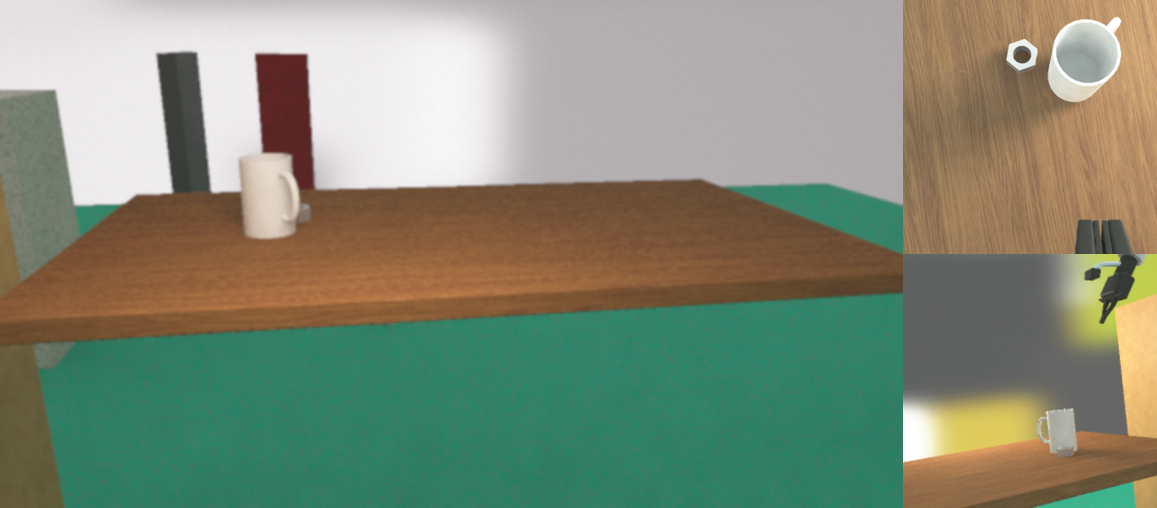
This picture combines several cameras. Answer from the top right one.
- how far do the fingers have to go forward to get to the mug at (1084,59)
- approx. 37.6cm
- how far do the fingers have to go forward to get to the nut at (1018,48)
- approx. 36.3cm
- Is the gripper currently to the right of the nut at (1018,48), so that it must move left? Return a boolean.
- true
